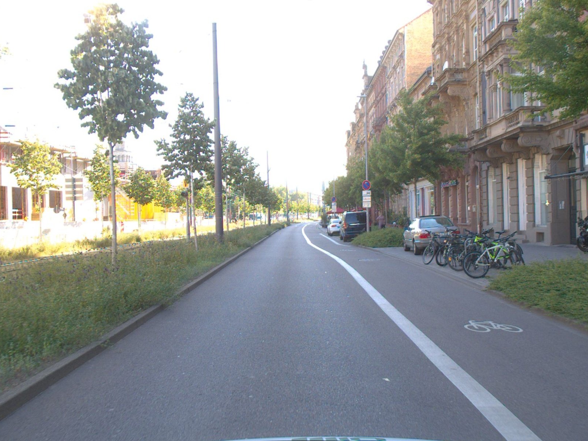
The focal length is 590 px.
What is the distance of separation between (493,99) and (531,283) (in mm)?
19830

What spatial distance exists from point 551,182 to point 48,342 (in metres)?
22.9

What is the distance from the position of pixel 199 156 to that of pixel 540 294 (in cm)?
1442

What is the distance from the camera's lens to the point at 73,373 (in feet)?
18.9

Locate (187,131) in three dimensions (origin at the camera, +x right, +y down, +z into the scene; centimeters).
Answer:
(-380, -303, 2123)

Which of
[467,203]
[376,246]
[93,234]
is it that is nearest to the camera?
[376,246]

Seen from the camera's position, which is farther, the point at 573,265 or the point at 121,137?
the point at 121,137

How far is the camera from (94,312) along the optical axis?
273 inches

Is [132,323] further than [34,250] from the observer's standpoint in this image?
No

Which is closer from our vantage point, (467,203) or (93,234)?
(467,203)

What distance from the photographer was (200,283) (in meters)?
13.6

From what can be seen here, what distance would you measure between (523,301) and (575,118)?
4.49 m

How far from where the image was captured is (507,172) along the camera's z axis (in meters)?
30.8

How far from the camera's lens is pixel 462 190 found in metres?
38.7

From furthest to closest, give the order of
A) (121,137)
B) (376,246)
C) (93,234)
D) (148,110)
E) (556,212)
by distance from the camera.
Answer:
(93,234), (376,246), (556,212), (148,110), (121,137)

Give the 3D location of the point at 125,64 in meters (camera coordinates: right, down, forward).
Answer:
(-3.21, -2.84, 11.38)

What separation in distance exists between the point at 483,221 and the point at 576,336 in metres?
27.1

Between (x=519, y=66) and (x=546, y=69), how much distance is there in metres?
0.90

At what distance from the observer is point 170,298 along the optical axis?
987 cm

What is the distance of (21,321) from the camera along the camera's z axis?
6.47 metres

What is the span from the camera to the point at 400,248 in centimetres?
2848

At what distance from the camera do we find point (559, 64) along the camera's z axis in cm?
1214

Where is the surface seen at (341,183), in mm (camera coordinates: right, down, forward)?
(4971, -3701, 61389)
